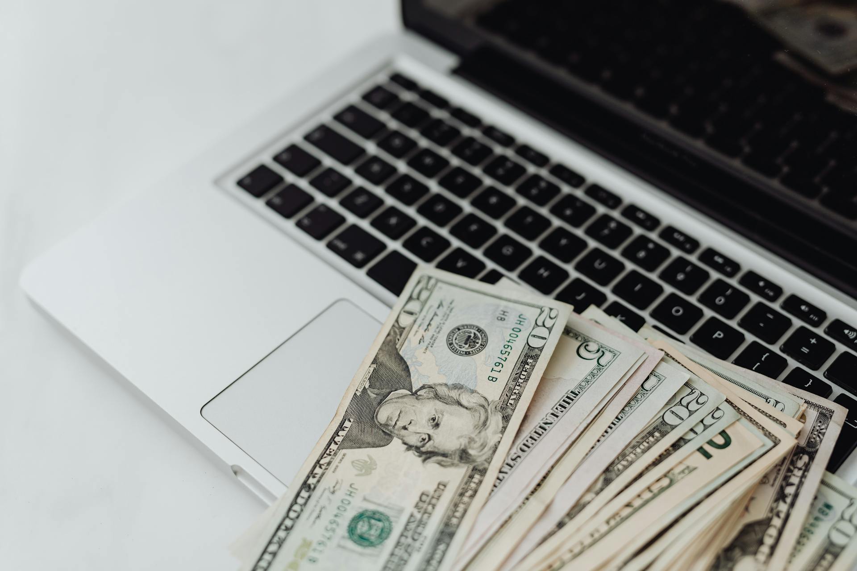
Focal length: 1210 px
- How far apart are the point at (543, 341) and the black keyboard key seen at (334, 144) in real space, point to point? [centimeters] Leave out the unit.
= 15.2
- what is distance of the black keyboard key seen at (334, 144) to the camera
[centimeters] Leave out the unit.
= 57.2
- How far into the scene is the point at (750, 75), counting from the camera? [centimeters] Leave out the unit.
= 51.0
